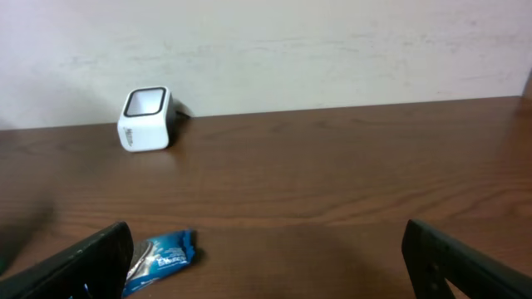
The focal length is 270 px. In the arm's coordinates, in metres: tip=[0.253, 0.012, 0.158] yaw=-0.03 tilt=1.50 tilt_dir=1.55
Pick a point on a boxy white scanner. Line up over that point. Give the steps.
Boxy white scanner: pixel (146, 120)
Going straight down, the gripper lands: below the image
Offset right in the image ≈ -0.221 m
Offset up in the image ≈ 0.378 m
Image right, in the arm's axes = (cos(yaw), sin(yaw)) = (cos(-0.03), sin(-0.03)) = (1.000, -0.030)
Image up, in the arm's axes = (-sin(yaw), cos(yaw)) = (0.030, 1.000)
Move = offset right · image right + offset up · image up = -0.221 · (1.000, -0.030) + 0.378 · (0.030, 1.000) = (-0.210, 0.385) m
New position = tip + move = (0.253, 0.012) + (-0.210, 0.385) = (0.043, 0.397) m
Distance to move = √((-0.210)² + 0.385²) = 0.439 m
Lined up already (within 0.02 m)? 0.439 ≥ 0.02, so no
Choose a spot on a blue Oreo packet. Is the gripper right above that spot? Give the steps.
Blue Oreo packet: pixel (163, 253)
Going straight down, the gripper lands: below the image
Offset right in the image ≈ -0.115 m
Offset up in the image ≈ 0.116 m
Image right, in the arm's axes = (cos(yaw), sin(yaw)) = (cos(-0.03), sin(-0.03)) = (1.000, -0.030)
Image up, in the arm's axes = (-sin(yaw), cos(yaw)) = (0.030, 1.000)
Move = offset right · image right + offset up · image up = -0.115 · (1.000, -0.030) + 0.116 · (0.030, 1.000) = (-0.112, 0.119) m
New position = tip + move = (0.253, 0.012) + (-0.112, 0.119) = (0.141, 0.131) m
Distance to move = √((-0.112)² + 0.119²) = 0.163 m
Lined up (within 0.02 m)? 0.163 ≥ 0.02, so no
